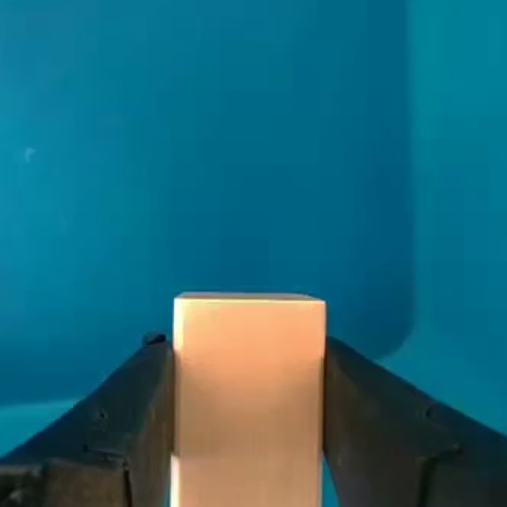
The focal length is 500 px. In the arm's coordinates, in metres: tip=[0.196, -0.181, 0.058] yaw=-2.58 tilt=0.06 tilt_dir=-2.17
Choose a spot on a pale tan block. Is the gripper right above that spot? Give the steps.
Pale tan block: at (251, 393)
Where the gripper would land: (245, 357)
Offset right in the picture ≈ -0.001 m
Offset up in the picture ≈ 0.000 m
Picture right, in the arm's axes = (cos(yaw), sin(yaw)) = (cos(-2.58), sin(-2.58)) = (-0.846, -0.533)
Picture up, in the arm's axes = (-sin(yaw), cos(yaw)) = (0.533, -0.846)
Move = offset right × picture right + offset up × picture up = -0.001 × (-0.846, -0.533) + 0.000 × (0.533, -0.846) = (0.001, 0.001) m
Goal = tip + move = (0.196, -0.181) + (0.001, 0.001) = (0.197, -0.180) m
Length of the move = √(0.001² + 0.001²) = 0.001 m
Lined up (within 0.02 m)? 0.001 < 0.02, so yes
